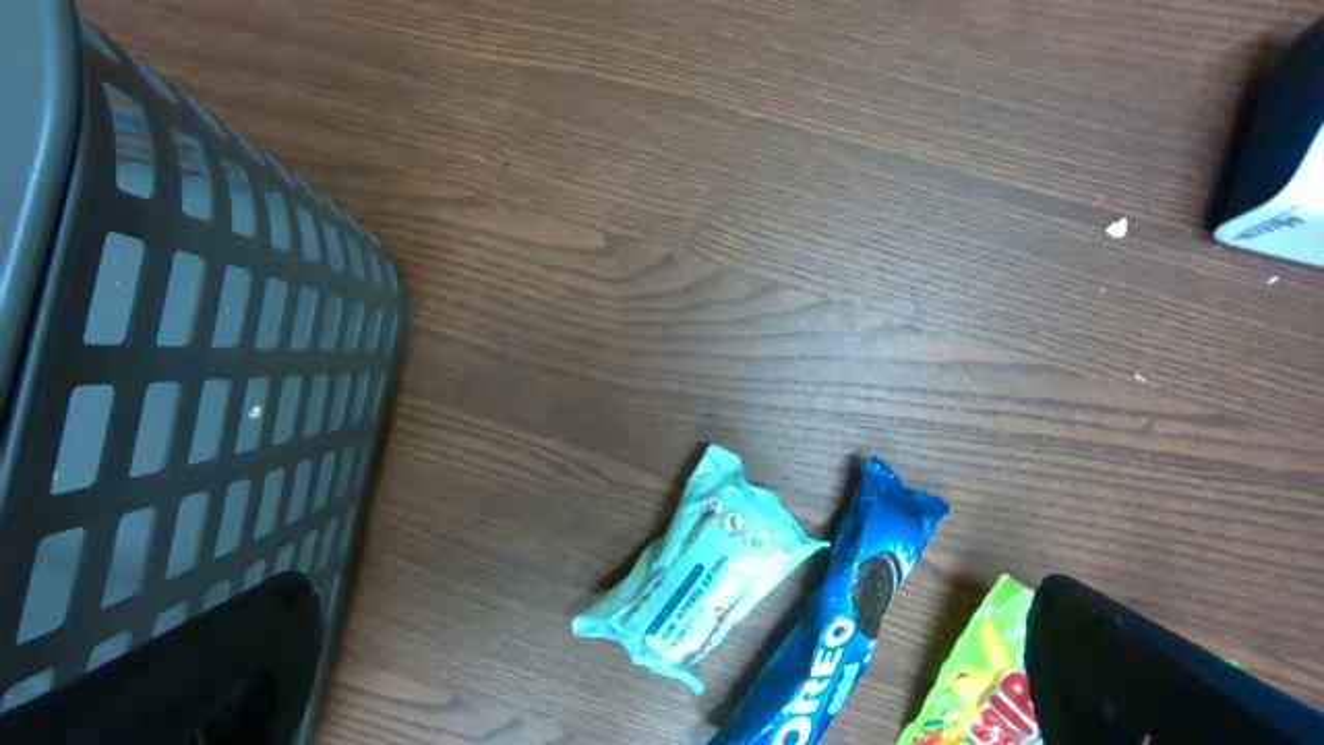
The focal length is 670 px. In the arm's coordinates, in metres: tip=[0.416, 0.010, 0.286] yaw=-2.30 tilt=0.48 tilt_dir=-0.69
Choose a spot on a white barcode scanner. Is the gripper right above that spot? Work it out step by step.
White barcode scanner: pixel (1271, 199)
Where the gripper would land: (674, 443)
Offset right in the picture ≈ 0.289 m
Offset up in the picture ≈ 0.127 m
Picture right, in the arm's axes = (cos(yaw), sin(yaw)) = (cos(-2.30), sin(-2.30)) = (-0.666, -0.746)
Picture up, in the arm's axes = (-sin(yaw), cos(yaw)) = (0.746, -0.666)
Move = offset right × picture right + offset up × picture up = 0.289 × (-0.666, -0.746) + 0.127 × (0.746, -0.666) = (-0.098, -0.300) m
New position = tip + move = (0.416, 0.010) + (-0.098, -0.300) = (0.318, -0.290) m
Length of the move = √((-0.098)² + (-0.300)²) = 0.316 m
Lined up (within 0.02 m)? 0.316 ≥ 0.02, so no
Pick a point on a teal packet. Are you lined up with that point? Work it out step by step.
Teal packet: pixel (733, 545)
Where the gripper would land: (674, 443)
Offset right in the picture ≈ 0.032 m
Offset up in the picture ≈ -0.051 m
Picture right, in the arm's axes = (cos(yaw), sin(yaw)) = (cos(-2.30), sin(-2.30)) = (-0.666, -0.746)
Picture up, in the arm's axes = (-sin(yaw), cos(yaw)) = (0.746, -0.666)
Move = offset right × picture right + offset up × picture up = 0.032 × (-0.666, -0.746) + (-0.051) × (0.746, -0.666) = (-0.059, 0.010) m
New position = tip + move = (0.416, 0.010) + (-0.059, 0.010) = (0.357, 0.020) m
Length of the move = √((-0.059)² + 0.010²) = 0.060 m
Lined up (within 0.02 m)? 0.060 ≥ 0.02, so no
